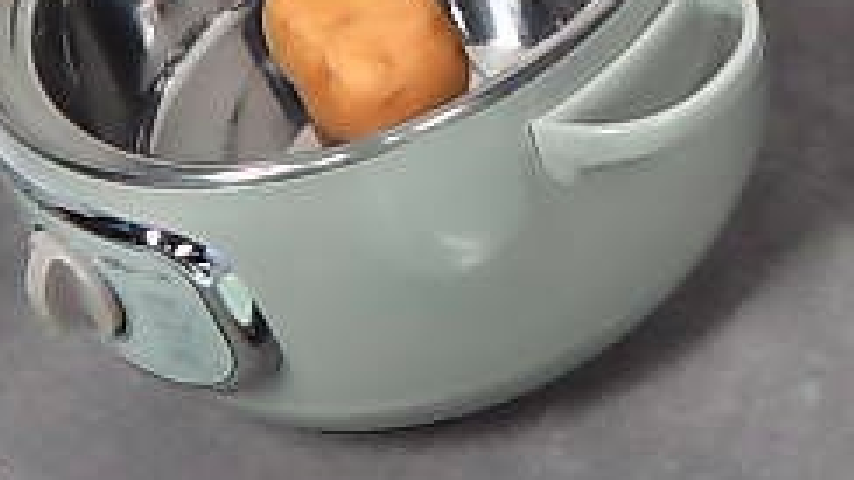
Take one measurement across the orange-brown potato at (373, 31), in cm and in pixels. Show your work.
Actual size: about 5.5 cm
Opposite edges: (287, 75), (434, 2)
Size in pixels = sqrt((434 - 287)^2 + (75 - 2)^2) = 164 px
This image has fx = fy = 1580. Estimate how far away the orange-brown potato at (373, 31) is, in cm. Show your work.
Depth = focal length * actual size / size in pixels = 1580 * 5.5 / 164 = 53.0 cm
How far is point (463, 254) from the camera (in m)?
0.433
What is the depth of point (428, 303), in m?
0.442
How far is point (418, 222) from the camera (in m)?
0.424
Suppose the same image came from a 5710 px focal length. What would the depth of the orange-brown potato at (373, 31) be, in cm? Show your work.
Depth = focal length * actual size / size in pixels = 5710 * 5.5 / 164 = 191.5 cm
